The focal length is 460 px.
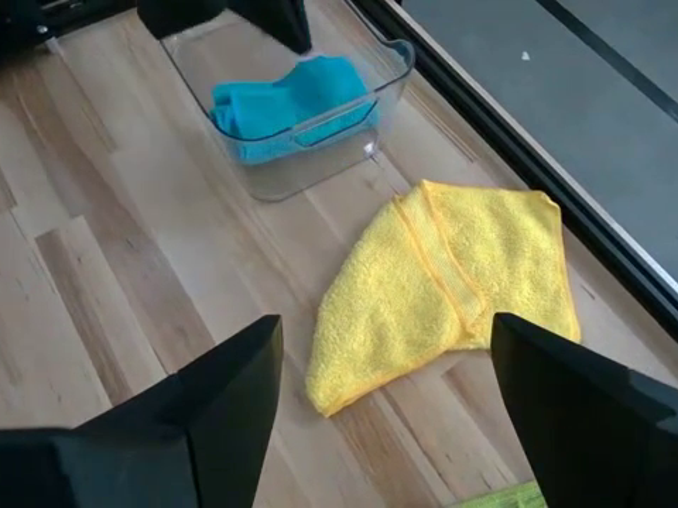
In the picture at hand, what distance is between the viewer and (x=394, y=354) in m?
0.358

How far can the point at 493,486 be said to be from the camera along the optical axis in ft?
1.092

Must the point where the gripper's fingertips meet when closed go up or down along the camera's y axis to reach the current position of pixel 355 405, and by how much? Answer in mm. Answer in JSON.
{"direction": "down", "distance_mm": 98}

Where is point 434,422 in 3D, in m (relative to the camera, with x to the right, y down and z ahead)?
(0.074, 0.130, 0.349)

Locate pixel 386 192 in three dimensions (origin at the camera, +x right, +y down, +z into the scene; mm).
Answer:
(45, -58, 434)

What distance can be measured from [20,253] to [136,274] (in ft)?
0.345

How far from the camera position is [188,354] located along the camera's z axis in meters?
0.368

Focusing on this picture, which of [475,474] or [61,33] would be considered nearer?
[475,474]

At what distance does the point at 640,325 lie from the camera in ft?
1.266

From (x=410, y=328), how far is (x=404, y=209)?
10.6 centimetres

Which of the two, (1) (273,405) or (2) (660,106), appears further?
(2) (660,106)

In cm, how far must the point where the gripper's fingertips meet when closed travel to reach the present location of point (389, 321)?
25.7

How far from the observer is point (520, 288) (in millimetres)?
389

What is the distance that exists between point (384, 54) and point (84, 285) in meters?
0.377

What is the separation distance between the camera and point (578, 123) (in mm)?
1641

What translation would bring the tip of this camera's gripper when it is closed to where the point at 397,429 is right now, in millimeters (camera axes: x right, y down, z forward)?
(32, 115, 237)

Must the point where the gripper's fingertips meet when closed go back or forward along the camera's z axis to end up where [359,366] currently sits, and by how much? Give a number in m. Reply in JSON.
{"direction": "forward", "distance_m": 0.245}

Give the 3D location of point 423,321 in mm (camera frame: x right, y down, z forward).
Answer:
(69, 55, 369)

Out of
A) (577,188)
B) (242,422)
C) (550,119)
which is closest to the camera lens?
(242,422)

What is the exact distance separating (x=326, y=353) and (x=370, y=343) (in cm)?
3.5

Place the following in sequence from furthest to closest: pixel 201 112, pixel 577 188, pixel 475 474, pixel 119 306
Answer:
pixel 201 112, pixel 577 188, pixel 119 306, pixel 475 474

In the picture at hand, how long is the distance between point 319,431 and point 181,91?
366 millimetres

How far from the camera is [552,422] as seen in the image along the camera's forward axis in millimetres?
78

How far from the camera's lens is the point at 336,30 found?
52.1cm

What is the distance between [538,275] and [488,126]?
16.3 cm

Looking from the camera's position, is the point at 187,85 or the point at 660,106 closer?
the point at 187,85

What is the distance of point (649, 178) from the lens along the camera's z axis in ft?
5.110
